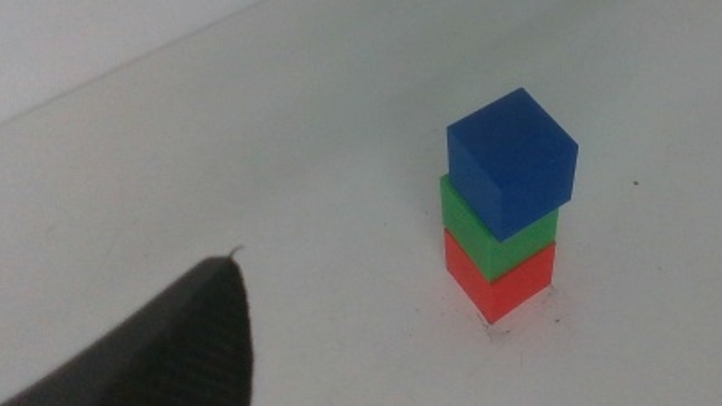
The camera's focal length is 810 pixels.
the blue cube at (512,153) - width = 3 in
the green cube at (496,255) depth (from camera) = 18 in
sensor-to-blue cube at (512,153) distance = 16 in
